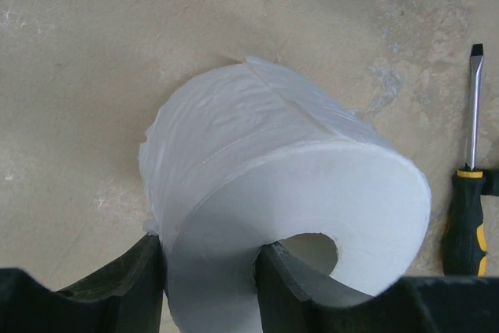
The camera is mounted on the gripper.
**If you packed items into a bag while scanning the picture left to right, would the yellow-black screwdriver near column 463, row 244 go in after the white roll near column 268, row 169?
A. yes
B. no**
A

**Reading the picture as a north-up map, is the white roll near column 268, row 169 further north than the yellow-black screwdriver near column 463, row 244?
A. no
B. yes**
B

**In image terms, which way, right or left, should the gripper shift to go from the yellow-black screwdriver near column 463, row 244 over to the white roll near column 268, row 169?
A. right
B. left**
B

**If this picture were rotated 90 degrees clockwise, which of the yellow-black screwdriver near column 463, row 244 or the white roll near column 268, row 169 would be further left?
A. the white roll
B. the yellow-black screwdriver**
B

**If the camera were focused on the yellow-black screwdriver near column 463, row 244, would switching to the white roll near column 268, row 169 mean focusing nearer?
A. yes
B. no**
A

